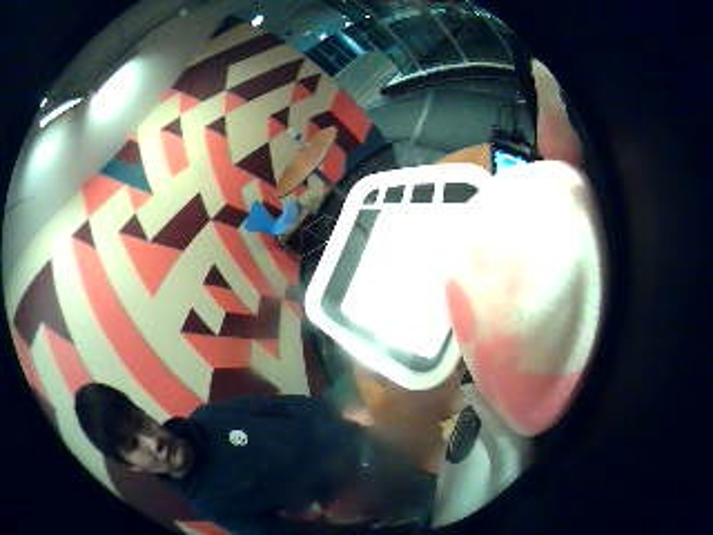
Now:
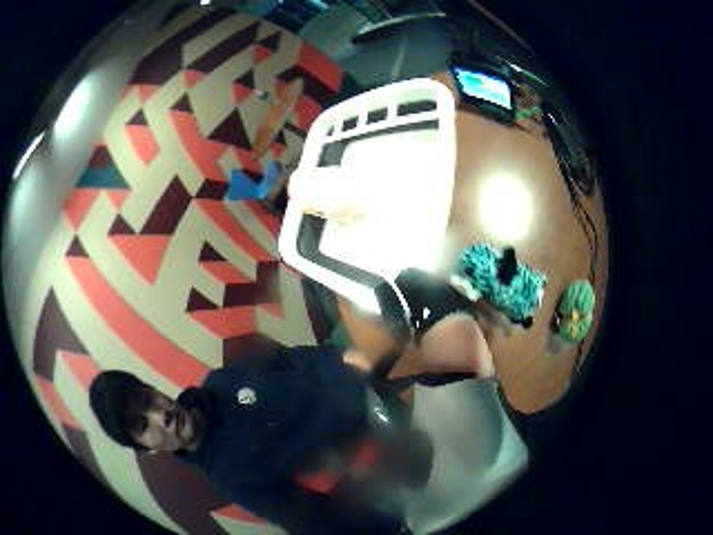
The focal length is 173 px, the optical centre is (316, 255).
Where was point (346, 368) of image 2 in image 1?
[343, 424]
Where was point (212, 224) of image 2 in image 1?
[224, 249]
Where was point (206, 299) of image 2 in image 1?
[203, 323]
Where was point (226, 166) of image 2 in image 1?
[248, 195]
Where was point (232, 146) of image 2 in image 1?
[258, 177]
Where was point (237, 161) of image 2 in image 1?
[259, 193]
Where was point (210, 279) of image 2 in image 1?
[211, 304]
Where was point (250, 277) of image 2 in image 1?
[251, 310]
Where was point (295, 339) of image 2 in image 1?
[288, 383]
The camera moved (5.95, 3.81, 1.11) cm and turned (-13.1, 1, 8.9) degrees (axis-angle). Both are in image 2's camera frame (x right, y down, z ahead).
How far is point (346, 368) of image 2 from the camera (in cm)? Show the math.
In image 1: (343, 424)
Lens distortion: too large to triangulate
Depth by eye: about 51.4 cm
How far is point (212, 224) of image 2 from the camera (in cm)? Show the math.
In image 1: (224, 249)
Lens distortion: too large to triangulate
Depth by eye: about 171.3 cm
